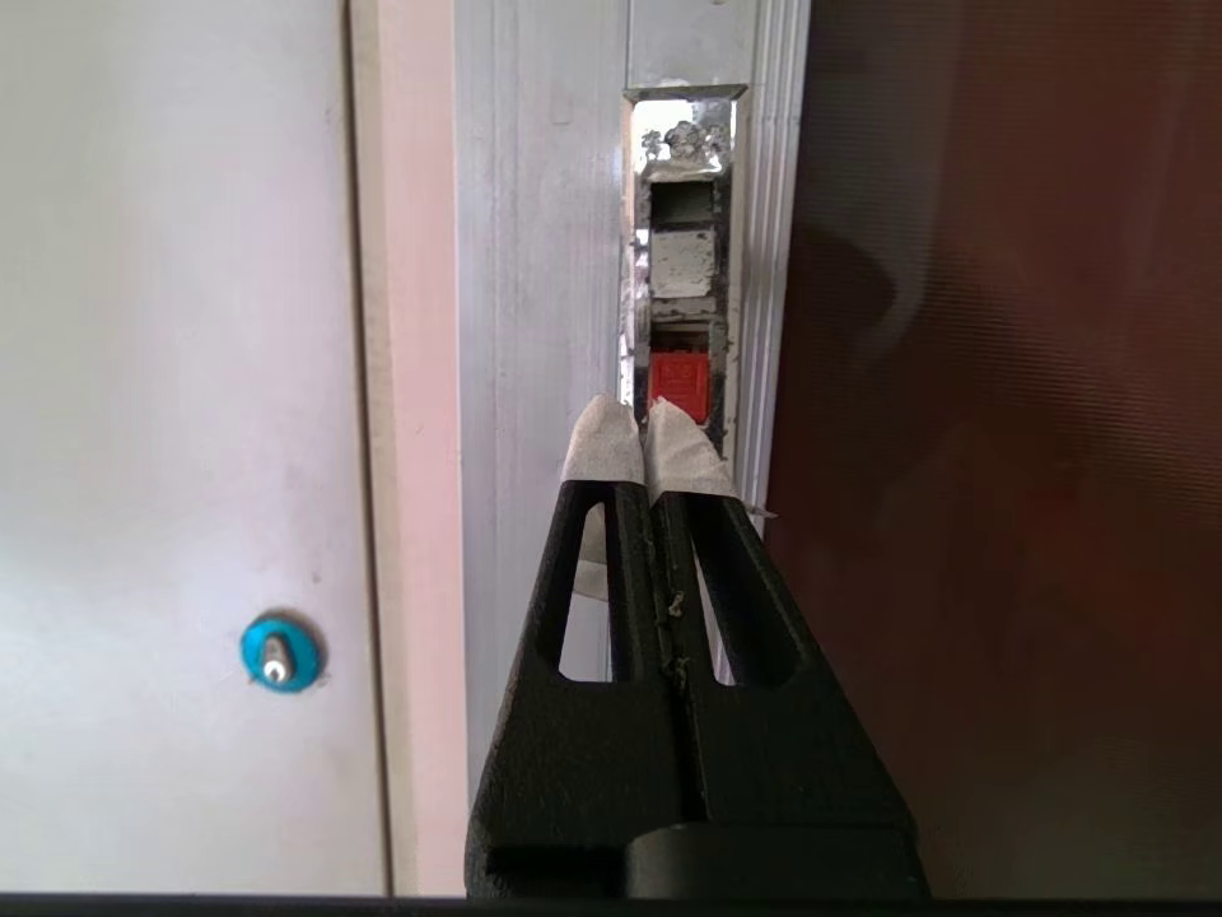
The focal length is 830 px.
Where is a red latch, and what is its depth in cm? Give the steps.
Pixel: (680, 385)
Opposite edges: (648, 386), (710, 386)
Apparent span = 710 - 648 = 62 px
True span ≈ 1.2 cm
Distance = focal length · true span / apparent span = 830 · 1.2 / 62 = 16.1 cm
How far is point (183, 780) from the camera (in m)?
0.334
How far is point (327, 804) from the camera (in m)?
0.325
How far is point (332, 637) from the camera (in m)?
0.305
